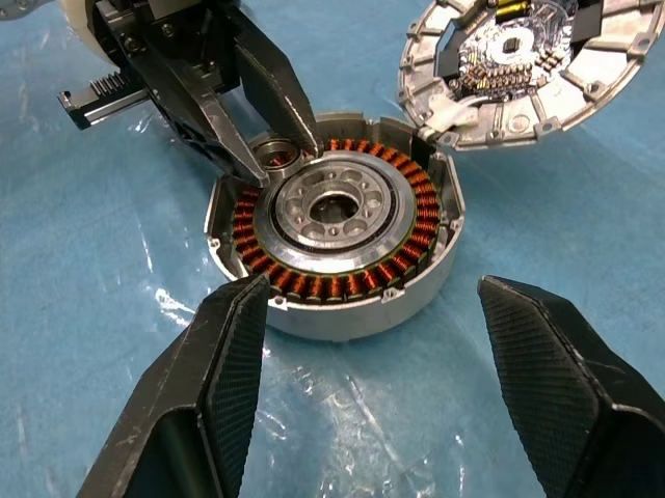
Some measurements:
How far does the spot at (606, 321) lie from the point of view of this shot (mm)? A rough figure will do.
=> 148 millimeters
Need the farther of the spot at (553, 112) and the spot at (239, 283) from the camera.
=> the spot at (553, 112)
How far is the spot at (380, 254) from the spot at (346, 18) (mm)? A rough figure will do.
=> 247 millimeters
Quick one: the spot at (626, 304) or the spot at (346, 18), which is farther out from the camera?
=> the spot at (346, 18)
distance from camera to the spot at (94, 362) (mm)? A rough figure will do.
=> 162 millimeters
Tell me the distance from the viewpoint to the spot at (380, 254). Use mm. A rough figure will do.
=> 137 millimeters
Any idea how far the spot at (606, 321) is from the spot at (94, 362) (mm)? A rough figure will do.
=> 196 millimeters
